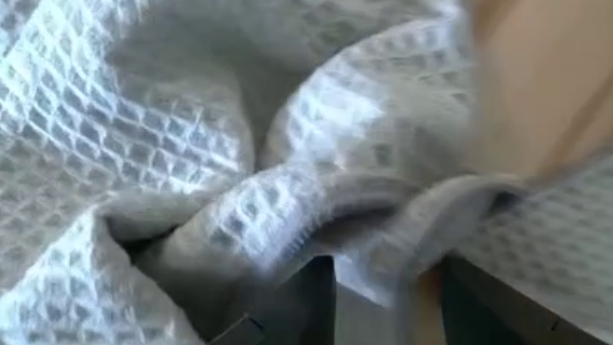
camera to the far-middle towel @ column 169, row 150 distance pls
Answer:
Maybe 14.7 cm.
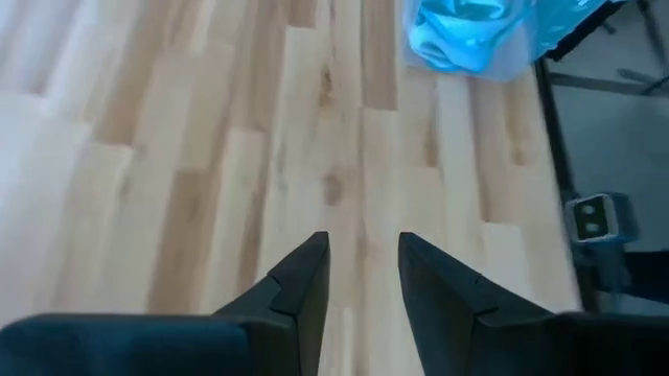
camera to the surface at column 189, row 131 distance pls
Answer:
Maybe 33.6 cm.
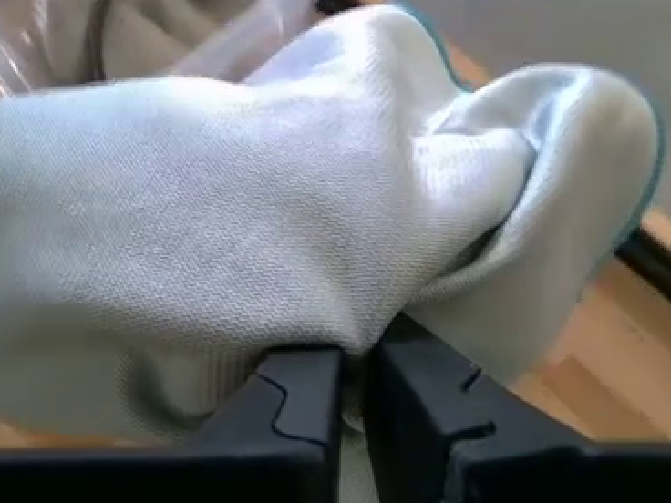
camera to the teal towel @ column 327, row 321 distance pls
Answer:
Maybe 8.7 cm.
